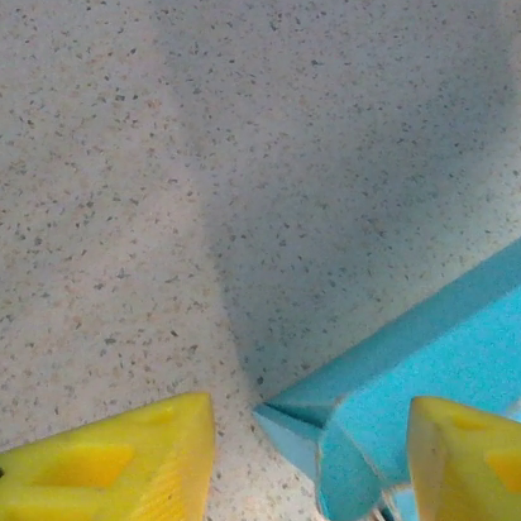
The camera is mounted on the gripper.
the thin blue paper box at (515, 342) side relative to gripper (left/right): right
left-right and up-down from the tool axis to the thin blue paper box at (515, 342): right: 0.062 m and down: 0.022 m
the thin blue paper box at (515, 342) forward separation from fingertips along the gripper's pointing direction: 0.052 m
